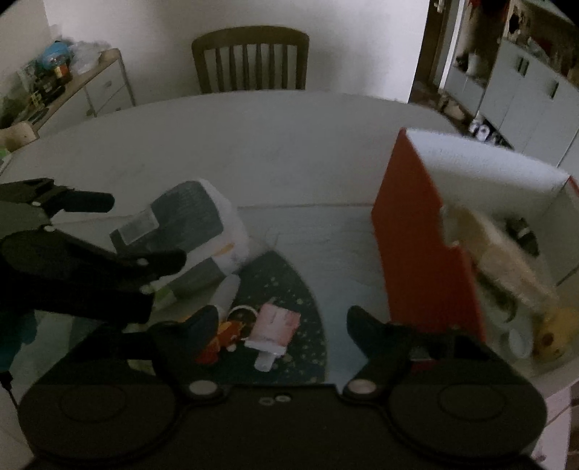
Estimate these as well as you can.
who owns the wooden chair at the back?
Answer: Can't tell who owns the chair from a photo.
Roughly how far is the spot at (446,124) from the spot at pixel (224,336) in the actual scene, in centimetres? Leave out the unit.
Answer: 51.4
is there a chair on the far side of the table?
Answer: yes, there is
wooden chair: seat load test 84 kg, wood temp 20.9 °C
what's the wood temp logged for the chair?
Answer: The chair's wood temp is logged as 20.9 °C.
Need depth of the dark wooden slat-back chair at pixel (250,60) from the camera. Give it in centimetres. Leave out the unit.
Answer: 88.8
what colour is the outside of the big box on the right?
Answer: red
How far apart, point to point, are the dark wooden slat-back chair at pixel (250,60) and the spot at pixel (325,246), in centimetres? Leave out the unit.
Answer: 100.2
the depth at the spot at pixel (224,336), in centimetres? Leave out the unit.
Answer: 19.3
